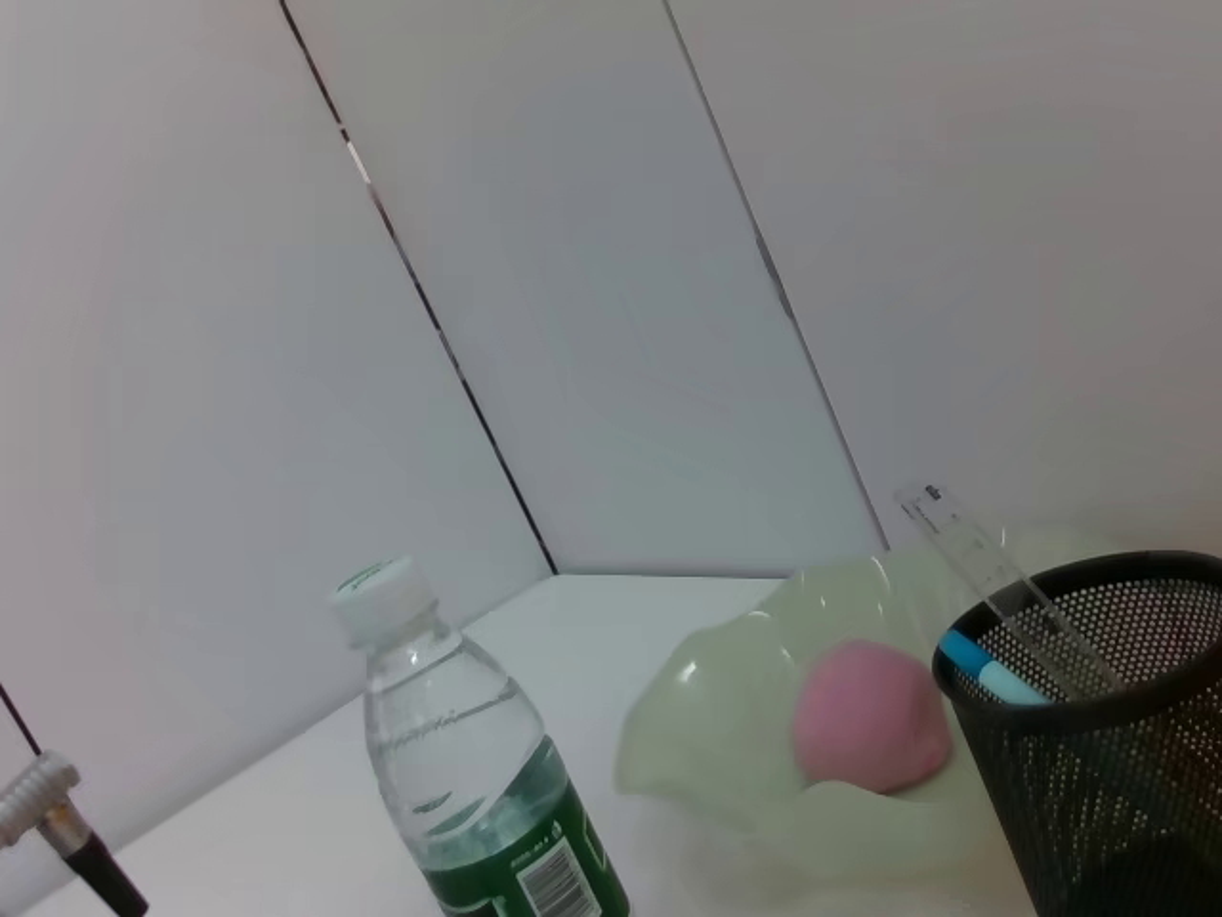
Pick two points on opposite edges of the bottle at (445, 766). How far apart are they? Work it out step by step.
Physical span ≈ 5.7 cm
Edges: (384, 798), (539, 720)
Span in the image = √((539 - 384)² + (798 - 720)²) = 174 px
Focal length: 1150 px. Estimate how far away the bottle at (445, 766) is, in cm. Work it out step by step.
Distance from the camera = focal length · physical span / span in the image = 1150 · 5.7 / 174 = 37.7 cm
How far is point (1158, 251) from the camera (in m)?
0.47
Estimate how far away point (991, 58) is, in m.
0.48
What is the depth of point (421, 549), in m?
0.95
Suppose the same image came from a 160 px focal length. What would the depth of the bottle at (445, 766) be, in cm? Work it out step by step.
Distance from the camera = focal length · physical span / span in the image = 160 · 5.7 / 174 = 5.2 cm
